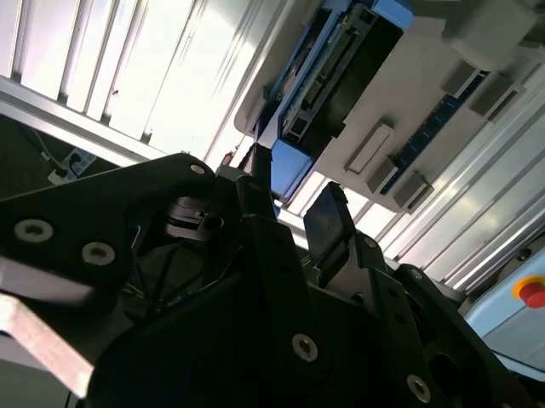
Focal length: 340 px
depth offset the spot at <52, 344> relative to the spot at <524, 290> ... -31.1 centimeters
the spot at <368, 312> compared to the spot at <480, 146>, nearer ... The spot at <368, 312>
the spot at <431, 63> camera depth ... 28.8 centimeters
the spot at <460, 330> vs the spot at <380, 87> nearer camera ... The spot at <460, 330>
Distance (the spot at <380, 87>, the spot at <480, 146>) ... 12.9 centimeters
